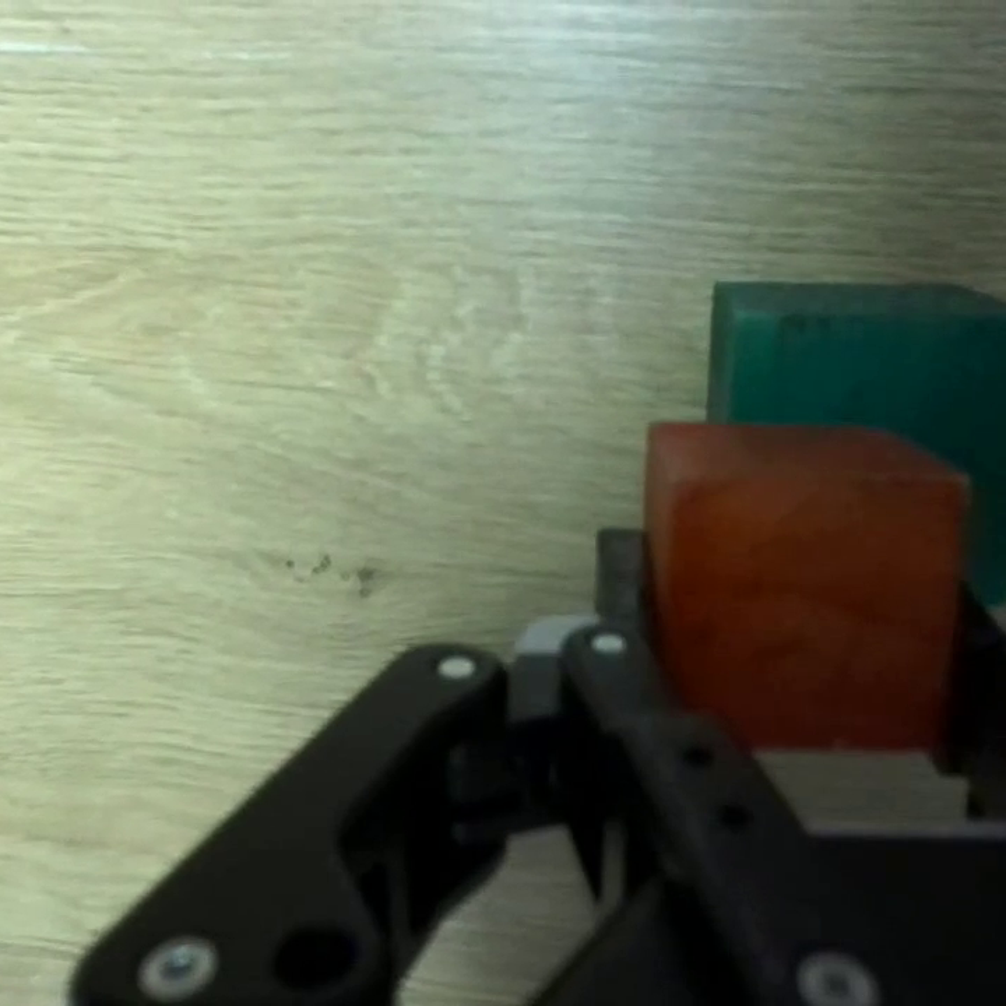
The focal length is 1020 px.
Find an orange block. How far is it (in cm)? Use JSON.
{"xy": [802, 514], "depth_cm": 13.4}
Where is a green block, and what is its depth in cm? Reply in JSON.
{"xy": [914, 361], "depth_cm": 16.0}
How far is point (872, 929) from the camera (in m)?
0.074
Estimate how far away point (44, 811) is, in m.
0.260
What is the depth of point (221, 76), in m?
0.207
